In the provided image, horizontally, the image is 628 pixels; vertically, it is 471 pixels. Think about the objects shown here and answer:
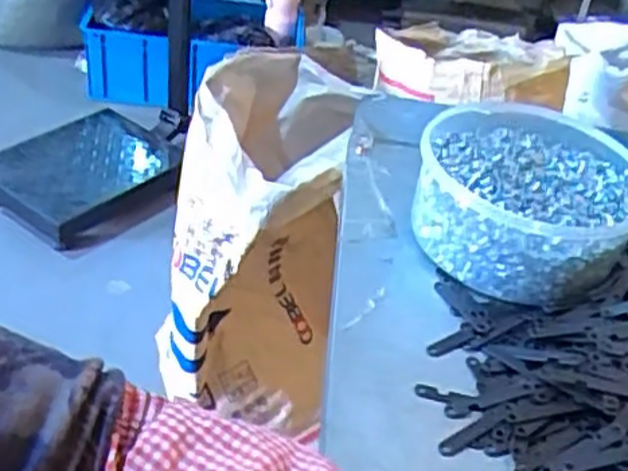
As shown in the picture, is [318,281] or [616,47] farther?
[616,47]

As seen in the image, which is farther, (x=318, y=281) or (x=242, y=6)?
(x=242, y=6)

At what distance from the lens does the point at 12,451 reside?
278 mm

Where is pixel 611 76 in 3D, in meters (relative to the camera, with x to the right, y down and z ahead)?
(0.807, -0.433, 2.214)

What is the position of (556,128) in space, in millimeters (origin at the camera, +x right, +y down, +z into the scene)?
(175, -77, 590)

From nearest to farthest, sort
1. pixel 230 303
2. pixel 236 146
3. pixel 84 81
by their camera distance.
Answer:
pixel 236 146 < pixel 230 303 < pixel 84 81

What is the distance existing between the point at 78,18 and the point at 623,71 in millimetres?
1453

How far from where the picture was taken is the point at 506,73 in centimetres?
126.5

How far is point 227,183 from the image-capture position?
113.2cm

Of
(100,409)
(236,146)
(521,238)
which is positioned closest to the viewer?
(100,409)

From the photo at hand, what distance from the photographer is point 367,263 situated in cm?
54.0

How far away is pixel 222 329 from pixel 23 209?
0.63 metres

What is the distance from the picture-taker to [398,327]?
496 mm

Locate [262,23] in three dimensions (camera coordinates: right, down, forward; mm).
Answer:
(-147, -610, 2362)

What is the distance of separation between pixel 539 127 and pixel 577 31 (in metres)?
1.99

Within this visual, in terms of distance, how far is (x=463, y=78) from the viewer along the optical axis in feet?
4.16

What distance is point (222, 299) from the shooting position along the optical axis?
1.26 metres

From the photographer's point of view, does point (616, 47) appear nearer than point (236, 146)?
No

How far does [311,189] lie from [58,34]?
1343 mm

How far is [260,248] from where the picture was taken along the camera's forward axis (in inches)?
51.78

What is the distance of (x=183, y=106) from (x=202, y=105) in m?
0.84

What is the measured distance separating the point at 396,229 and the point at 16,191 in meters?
1.35

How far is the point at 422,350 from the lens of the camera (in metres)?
0.48
